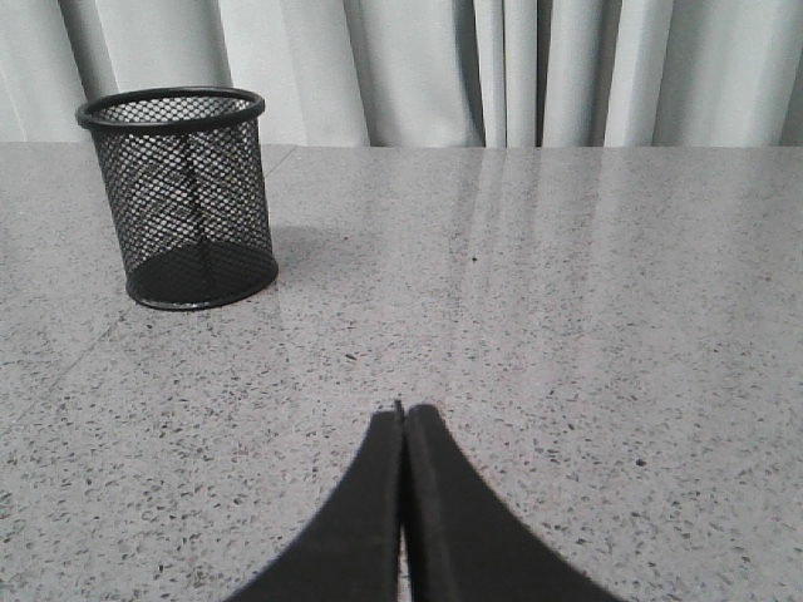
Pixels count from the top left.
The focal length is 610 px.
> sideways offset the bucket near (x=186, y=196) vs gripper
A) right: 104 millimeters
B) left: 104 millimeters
B
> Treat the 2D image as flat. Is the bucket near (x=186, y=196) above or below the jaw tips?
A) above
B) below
A
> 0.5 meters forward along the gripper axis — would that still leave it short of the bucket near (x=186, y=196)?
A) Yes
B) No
B
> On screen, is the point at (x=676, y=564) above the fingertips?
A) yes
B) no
B
